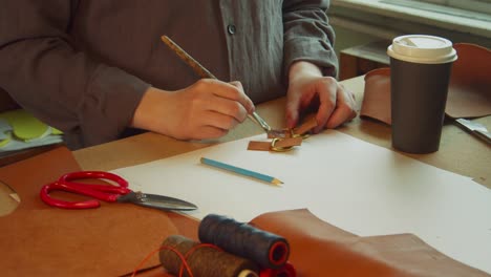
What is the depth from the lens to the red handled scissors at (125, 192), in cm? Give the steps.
Edges: (41, 199), (191, 202)
Actual span parallel to the image plane ≈ 17.9 cm
Span in pixels = √((191 − 41)² + (202 − 199)²) = 150 px
Focal length ≈ 680 px
Depth = focal length × actual span / span in pixels = 680 × 17.9 / 150 = 81.1 cm
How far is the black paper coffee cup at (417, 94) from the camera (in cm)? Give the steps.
Edges: (422, 34), (422, 154)
Actual span parallel to the image plane ≈ 16.1 cm
Span in pixels = 154 − 34 = 120 px
Depth = focal length × actual span / span in pixels = 680 × 16.1 / 120 = 91.2 cm
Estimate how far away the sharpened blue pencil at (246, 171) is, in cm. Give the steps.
Edges: (200, 159), (283, 183)
Actual span parallel to the image plane ≈ 11.2 cm
Span in pixels = √((283 − 200)² + (183 − 159)²) = 86 px
Depth = focal length × actual span / span in pixels = 680 × 11.2 / 86 = 88.6 cm
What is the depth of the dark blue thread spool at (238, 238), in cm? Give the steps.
Edges: (199, 224), (288, 258)
Actual span parallel to the image plane ≈ 8.4 cm
Span in pixels = √((288 − 199)² + (258 − 224)²) = 95 px
Depth = focal length × actual span / span in pixels = 680 × 8.4 / 95 = 60.1 cm
